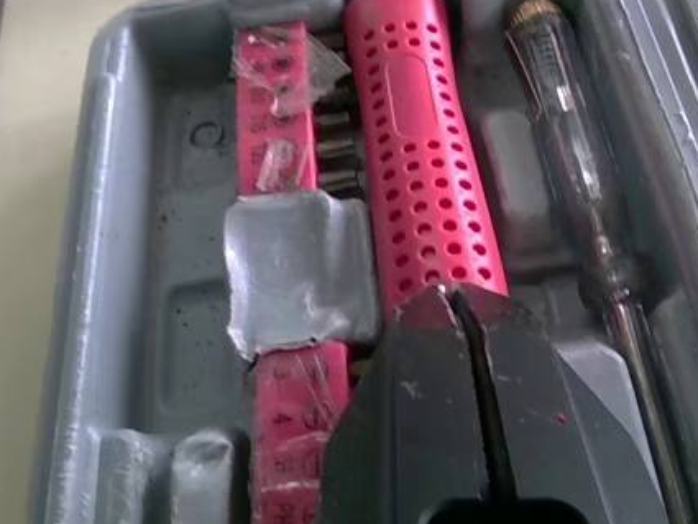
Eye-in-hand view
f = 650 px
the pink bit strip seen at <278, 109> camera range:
13.7cm
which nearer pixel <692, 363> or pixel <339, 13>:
pixel <692, 363>
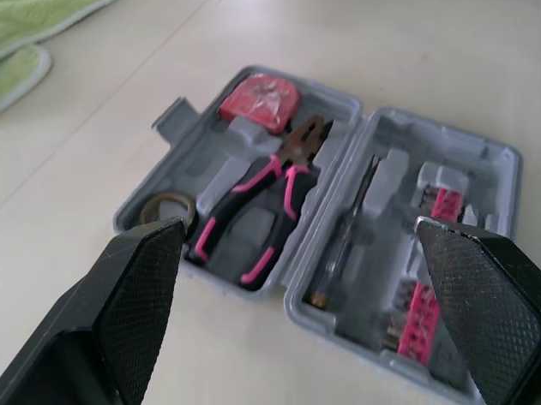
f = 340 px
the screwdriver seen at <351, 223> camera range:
23.8cm
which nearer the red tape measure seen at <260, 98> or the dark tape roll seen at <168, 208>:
the dark tape roll
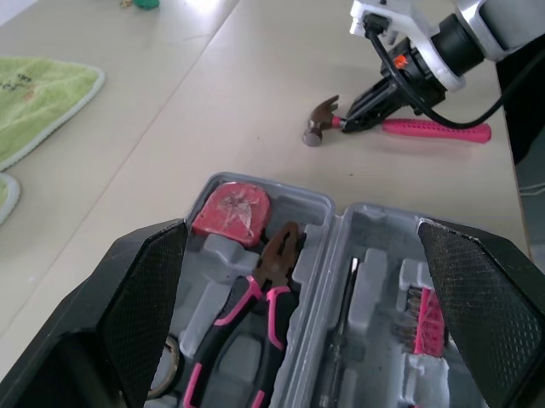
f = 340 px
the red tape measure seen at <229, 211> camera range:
28.8cm
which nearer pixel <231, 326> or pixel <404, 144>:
pixel <231, 326>
